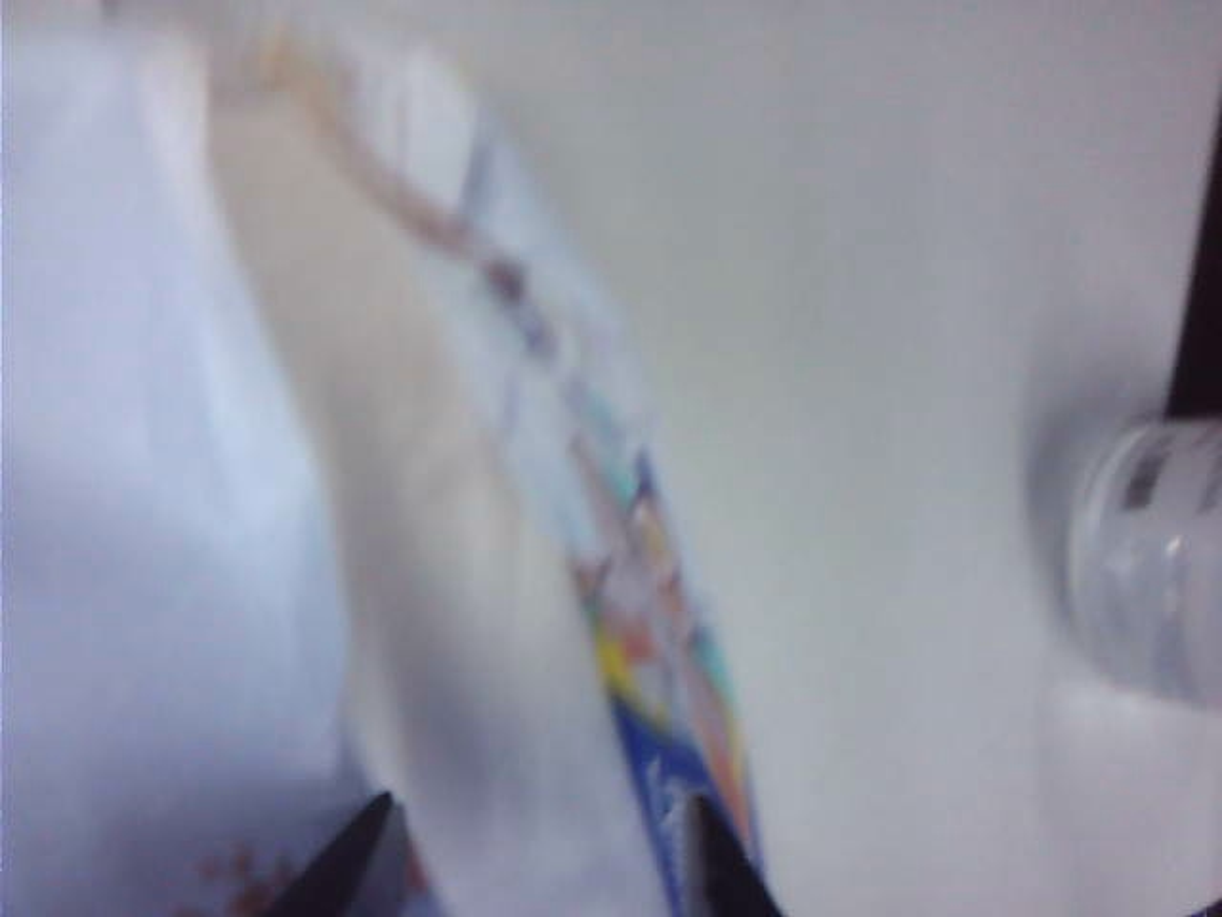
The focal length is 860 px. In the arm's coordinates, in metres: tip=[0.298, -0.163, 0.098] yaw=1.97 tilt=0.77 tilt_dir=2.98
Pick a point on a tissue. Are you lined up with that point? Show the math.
Tissue: pixel (421, 574)
Going straight down, the gripper lands at: (393, 707)
Offset right in the picture ≈ 0.004 m
Offset up in the picture ≈ 0.024 m
Picture right, in the arm's axes = (cos(yaw), sin(yaw)) = (cos(1.97), sin(1.97)) = (-0.389, 0.921)
Picture up, in the arm's axes = (-sin(yaw), cos(yaw)) = (-0.921, -0.389)
Move = offset right * picture right + offset up * picture up = 0.004 * (-0.389, 0.921) + 0.024 * (-0.921, -0.389) = (-0.024, -0.006) m
Target = tip + move = (0.298, -0.163) + (-0.024, -0.006) = (0.274, -0.169) m
Distance to move = sqrt((-0.024)^2 + (-0.006)^2) = 0.025 m
Lined up (within 0.02 m)? 0.025 >= 0.02, so no
